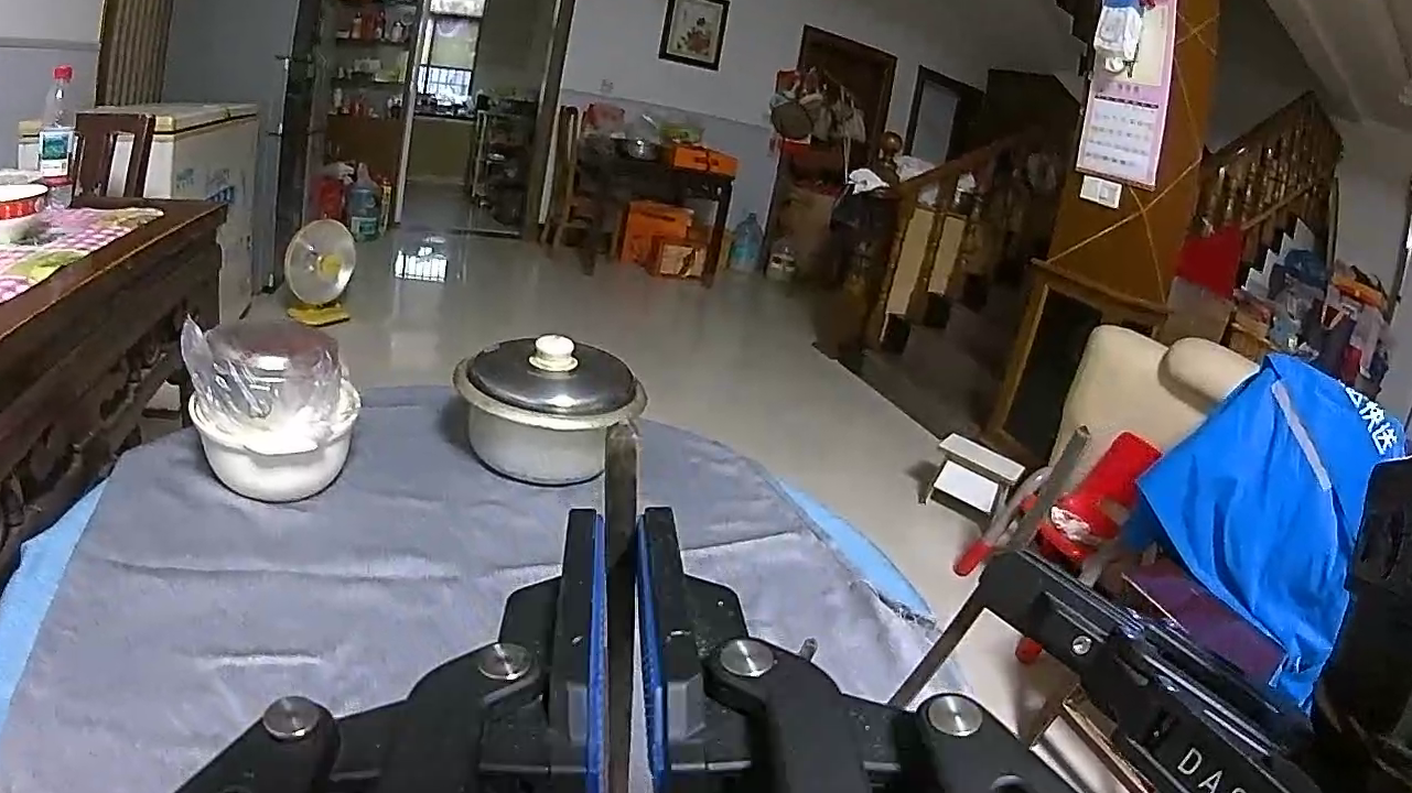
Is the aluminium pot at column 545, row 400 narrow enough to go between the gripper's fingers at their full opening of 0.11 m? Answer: No
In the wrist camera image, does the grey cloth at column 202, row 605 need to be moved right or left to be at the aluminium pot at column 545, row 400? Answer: Right
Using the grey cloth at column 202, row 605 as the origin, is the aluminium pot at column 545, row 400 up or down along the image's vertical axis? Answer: Up
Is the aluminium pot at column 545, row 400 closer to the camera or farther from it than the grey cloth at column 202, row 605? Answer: Farther
